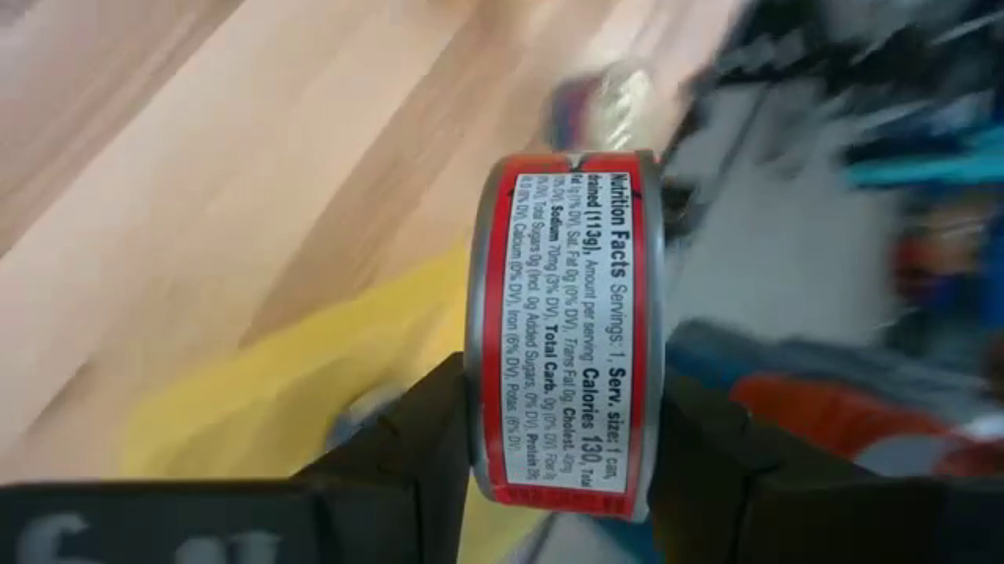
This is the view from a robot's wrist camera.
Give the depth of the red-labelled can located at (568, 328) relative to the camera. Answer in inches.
3.4 inches
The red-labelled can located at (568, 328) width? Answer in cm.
3.3 centimeters
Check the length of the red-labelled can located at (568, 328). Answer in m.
0.069 meters
